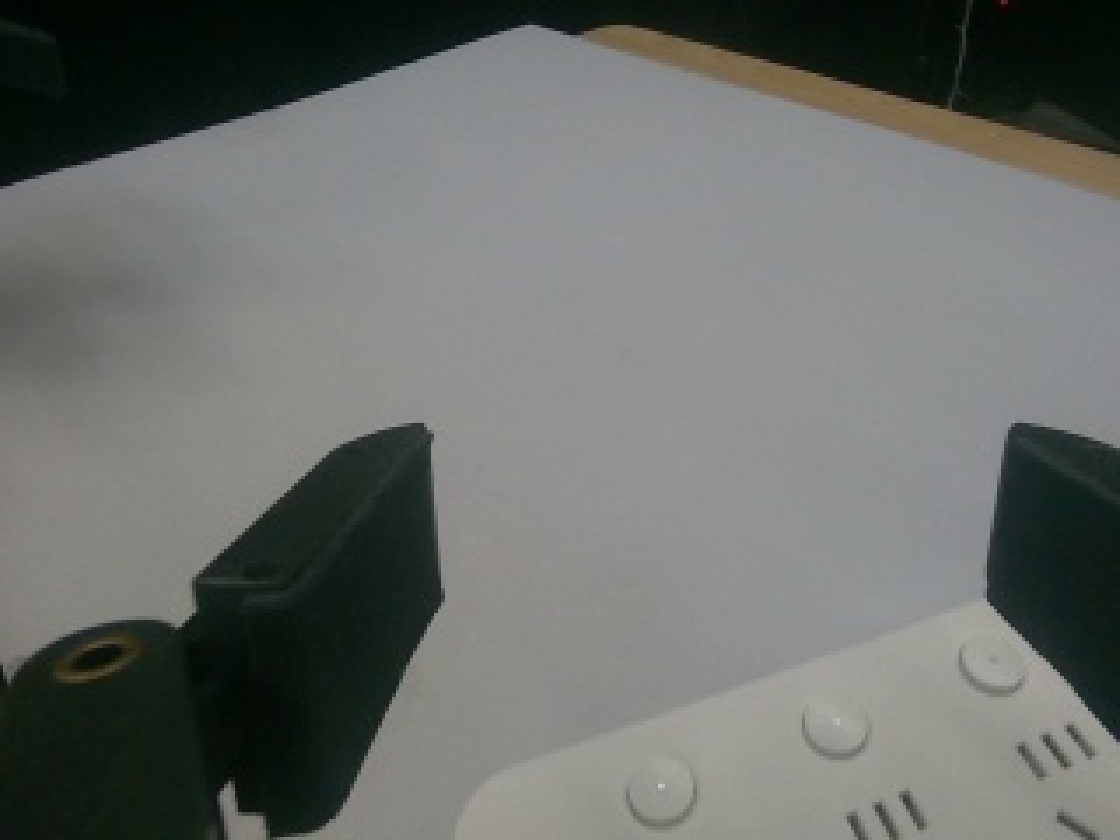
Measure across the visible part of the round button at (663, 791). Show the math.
True size ≈ 1.4 cm
Endpoints: (628, 791), (694, 791)
Size in pixels = 694 − 628 = 66 px
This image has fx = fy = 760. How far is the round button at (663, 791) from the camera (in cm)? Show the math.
Distance from the camera = focal length × true size / size in pixels = 760 × 1.4 / 66 = 16.1 cm
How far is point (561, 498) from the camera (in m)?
0.266
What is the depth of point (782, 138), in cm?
47.0
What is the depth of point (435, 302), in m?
0.361
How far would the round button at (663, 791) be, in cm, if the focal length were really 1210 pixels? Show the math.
Distance from the camera = focal length × true size / size in pixels = 1210 × 1.4 / 66 = 25.7 cm
